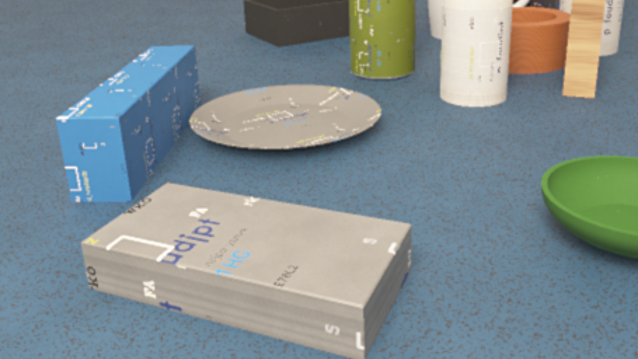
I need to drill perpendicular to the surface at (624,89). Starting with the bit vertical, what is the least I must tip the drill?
roughly 0°
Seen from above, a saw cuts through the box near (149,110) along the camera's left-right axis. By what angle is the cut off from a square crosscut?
roughly 5°
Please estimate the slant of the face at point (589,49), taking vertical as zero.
roughly 0°
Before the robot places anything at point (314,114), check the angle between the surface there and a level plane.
roughly 0°
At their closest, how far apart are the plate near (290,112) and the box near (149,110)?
roughly 0.7 centimetres
